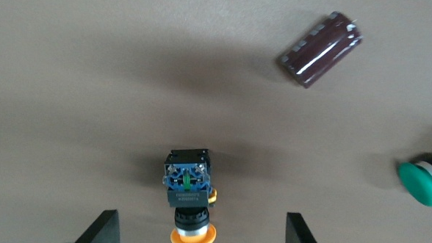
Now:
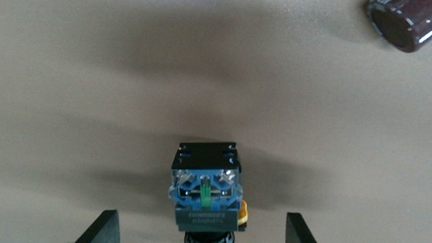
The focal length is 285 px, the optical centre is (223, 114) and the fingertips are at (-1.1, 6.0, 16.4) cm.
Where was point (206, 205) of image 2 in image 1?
[187, 188]
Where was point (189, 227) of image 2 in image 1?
[176, 204]
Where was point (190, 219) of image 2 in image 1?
[177, 198]
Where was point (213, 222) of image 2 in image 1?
[192, 200]
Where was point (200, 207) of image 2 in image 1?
[183, 189]
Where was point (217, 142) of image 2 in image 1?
[194, 148]
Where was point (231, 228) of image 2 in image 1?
[204, 204]
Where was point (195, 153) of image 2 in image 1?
[180, 155]
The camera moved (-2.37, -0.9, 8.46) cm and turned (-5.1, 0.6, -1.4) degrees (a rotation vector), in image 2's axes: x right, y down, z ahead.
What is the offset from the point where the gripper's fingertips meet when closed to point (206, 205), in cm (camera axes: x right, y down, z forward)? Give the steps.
In image 1: (187, 188)
Lens distortion: small
With the camera's turn undone = (187, 188) rotated by (5.1, -0.6, 1.4) degrees = (183, 161)
Disparity in y = 161 − 205 = -44 px
Pixels from centre = 161 − 114 = 47 px
Depth = (focal length × move down − pixels from centre × move ahead) / disparity = (285 × (-0.9) − 47 × 8.46) / (-44) = (-256.5 − 397.62) / (-44) = -654.12 / (-44) = 14.9 cm
Right of the camera = (x − centre x) × depth / focal length = (206 − 223) × 14.9 / 285 = -0.9 cm
Down from the camera = (y − centre y) × depth / focal length = (205 − 114) × 14.9 / 285 = 4.8 cm
From the fingertips = (right, down, depth) − fingertips = (-0.9, 4.8, 14.9) − (-1.1, 6.0, 16.4) = (0.2, -1.2, -1.5) cm
Is that point where the fingertips would close? maybe
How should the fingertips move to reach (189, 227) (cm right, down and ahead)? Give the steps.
In image 1: (176, 204)
Lens distortion: small
With the camera's turn undone = (176, 204) rotated by (5.1, -0.6, 1.4) degrees = (172, 176)
Disparity in y = 176 − 227 = -51 px
Pixels from centre = 176 − 114 = 62 px
Depth = (focal length × move down − pixels from centre × move ahead) / disparity = (285 × (-0.9) − 62 × 8.46) / (-51) = (-256.5 − 524.52) / (-51) = -781.02 / (-51) = 15.3 cm
Right of the camera = (x − centre x) × depth / focal length = (189 − 223) × 15.3 / 285 = -1.8 cm
Down from the camera = (y − centre y) × depth / focal length = (227 − 114) × 15.3 / 285 = 6.1 cm
From the fingertips = (right, down, depth) − fingertips = (-1.8, 6.1, 15.3) − (-1.1, 6.0, 16.4) = (-0.7, 0.1, -1.1) cm
Is that point where the fingertips would close? yes
